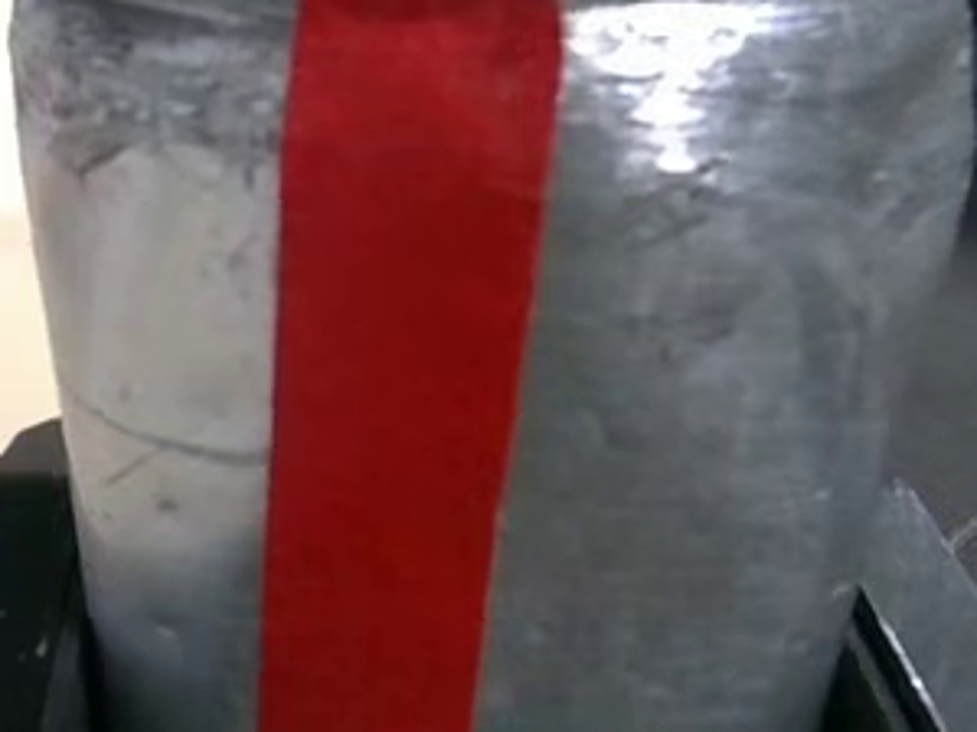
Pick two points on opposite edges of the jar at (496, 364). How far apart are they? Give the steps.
Real size ≈ 4.0 cm
Edge pixels: (42, 260), (879, 452)
Apparent size = √((879 − 42)² + (452 − 260)²) = 859 px
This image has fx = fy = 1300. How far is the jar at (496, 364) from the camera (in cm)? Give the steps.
Distance = focal length × real size / apparent size = 1300 × 4.0 / 859 = 6.1 cm
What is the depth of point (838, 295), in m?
0.06
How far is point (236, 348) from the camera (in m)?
0.06
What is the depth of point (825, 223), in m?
0.06
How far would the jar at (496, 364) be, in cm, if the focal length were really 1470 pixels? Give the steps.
Distance = focal length × real size / apparent size = 1470 × 4.0 / 859 = 6.8 cm
